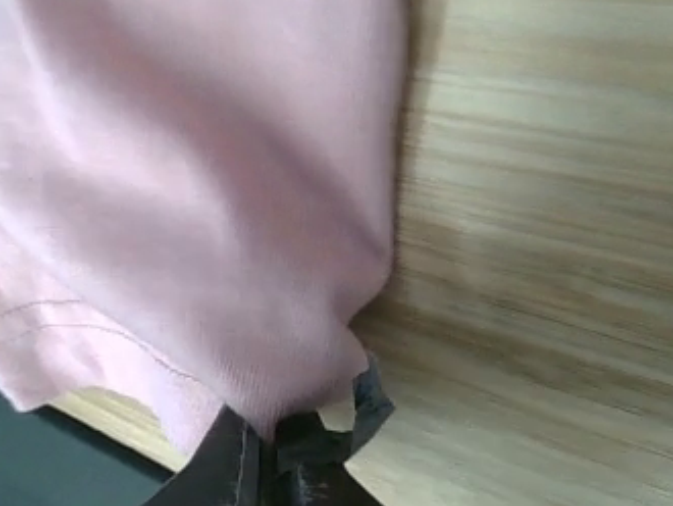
Question: Work out how far the spot at (231, 111) is from the camera's viewpoint. No need to be exact.
Answer: approx. 5 inches

Question: what is distance of the spot at (219, 96) to the camera
No need to be exact.
Answer: approx. 5 inches

Question: depth from camera for the spot at (506, 251)
No need to be exact.
Answer: approx. 5 inches

Question: How far away from the viewer does the spot at (190, 211) sit? No need to be exact.
Answer: approx. 5 inches

Question: For this photo, is the spot at (600, 143) or the spot at (147, 233) closer to the camera?
Answer: the spot at (600, 143)

Question: How far does the spot at (105, 1) lie from the point of view of this shot? No need to be exact.
Answer: approx. 6 inches

Question: Please give distance of the spot at (506, 251) from the spot at (231, 111). No need to be exact.
Answer: approx. 2 inches

